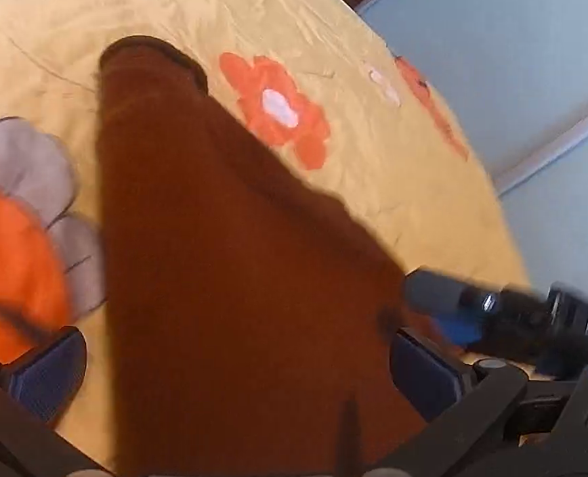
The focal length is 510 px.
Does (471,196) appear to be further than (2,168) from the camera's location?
Yes

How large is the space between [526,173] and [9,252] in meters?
1.010

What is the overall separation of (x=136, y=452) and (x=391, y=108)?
1.485 ft

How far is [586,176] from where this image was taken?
87.0cm

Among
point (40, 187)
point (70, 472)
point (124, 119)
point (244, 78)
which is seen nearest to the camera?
point (70, 472)

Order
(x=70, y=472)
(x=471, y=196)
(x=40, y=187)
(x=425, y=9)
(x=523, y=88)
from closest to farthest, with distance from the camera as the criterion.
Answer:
(x=70, y=472)
(x=40, y=187)
(x=471, y=196)
(x=523, y=88)
(x=425, y=9)

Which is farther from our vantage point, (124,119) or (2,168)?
(124,119)

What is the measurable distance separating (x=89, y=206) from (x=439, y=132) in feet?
1.829

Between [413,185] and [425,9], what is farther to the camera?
[425,9]

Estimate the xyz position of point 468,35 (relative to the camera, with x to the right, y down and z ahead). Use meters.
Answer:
(0.460, -0.513, 1.176)

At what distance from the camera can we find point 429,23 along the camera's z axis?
4.204 ft

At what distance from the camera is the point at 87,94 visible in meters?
0.179

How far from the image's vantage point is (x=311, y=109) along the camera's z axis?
0.344 metres

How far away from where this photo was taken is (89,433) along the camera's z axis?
11.6 centimetres

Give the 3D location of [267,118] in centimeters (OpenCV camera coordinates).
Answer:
(-1.5, -7.0, 28.9)

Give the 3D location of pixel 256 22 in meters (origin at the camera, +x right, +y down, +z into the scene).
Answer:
(-0.026, -0.161, 0.353)

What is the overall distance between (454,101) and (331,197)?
0.989 meters

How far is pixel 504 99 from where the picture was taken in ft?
3.460

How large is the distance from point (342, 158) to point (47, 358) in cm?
26.7

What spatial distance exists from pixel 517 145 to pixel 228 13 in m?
0.862

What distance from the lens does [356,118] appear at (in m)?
0.408

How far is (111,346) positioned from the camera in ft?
0.439

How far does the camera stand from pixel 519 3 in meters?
1.084
